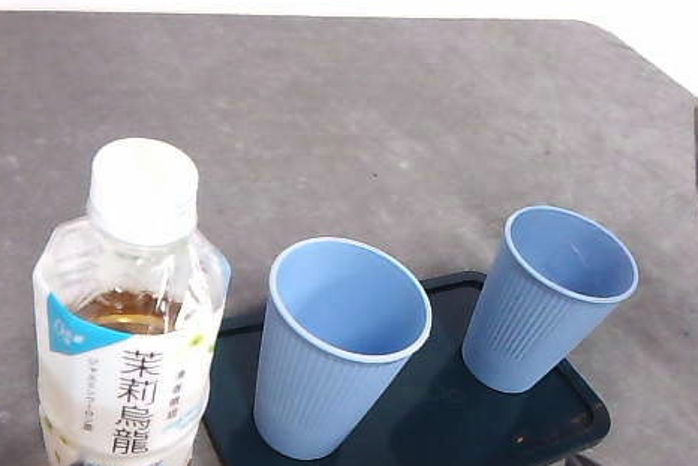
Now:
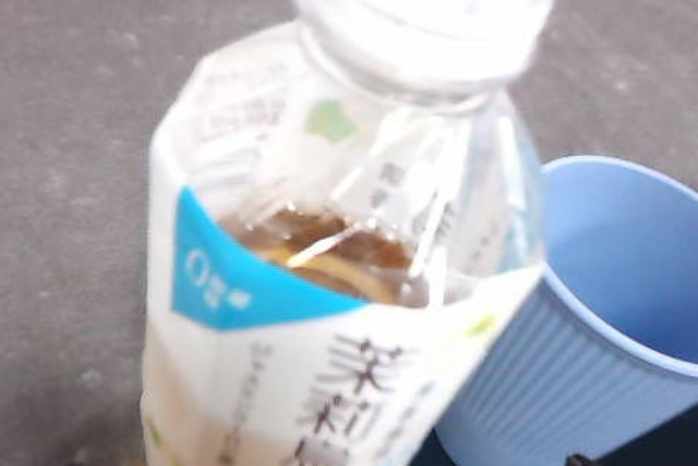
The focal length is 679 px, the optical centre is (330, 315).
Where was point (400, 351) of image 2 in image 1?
[153, 354]
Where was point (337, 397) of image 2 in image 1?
[133, 381]
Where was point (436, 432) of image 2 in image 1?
[255, 424]
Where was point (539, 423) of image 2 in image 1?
[304, 405]
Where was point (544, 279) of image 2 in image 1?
[282, 316]
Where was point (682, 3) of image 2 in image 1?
[456, 93]
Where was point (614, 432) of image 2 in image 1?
[348, 405]
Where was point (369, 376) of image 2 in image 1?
[144, 368]
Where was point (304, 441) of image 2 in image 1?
[124, 407]
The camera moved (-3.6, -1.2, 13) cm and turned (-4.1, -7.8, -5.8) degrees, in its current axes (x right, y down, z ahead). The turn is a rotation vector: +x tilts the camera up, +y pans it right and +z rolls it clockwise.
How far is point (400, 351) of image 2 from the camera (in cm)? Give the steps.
Match in image 1: (153, 354)
Lens distortion: small
Corrected for the turn = (153, 354) rotated by (4.1, 7.8, 5.8) degrees = (248, 292)
Shift in x = 248 - 400 = -152 px
Pixels from centre = 248 - 330 = -82 px
Depth = (focal length * move right - pixels from centre * move ahead) / shift = (679 * (-3.6) - (-82) * 13) / (-152) = (-2444.4 - (-1066)) / (-152) = -1378.4 / (-152) = 9.1 cm
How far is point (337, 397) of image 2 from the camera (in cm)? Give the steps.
Match in image 1: (133, 381)
Lens distortion: small
Corrected for the turn = (133, 381) rotated by (4.1, 7.8, 5.8) degrees = (227, 316)
Shift in x = 227 - 337 = -110 px
Pixels from centre = 227 - 330 = -103 px
Depth = (focal length * move right - pixels from centre * move ahead) / shift = (679 * (-3.6) - (-103) * 13) / (-110) = (-2444.4 - (-1339)) / (-110) = -1105.4 / (-110) = 10.0 cm
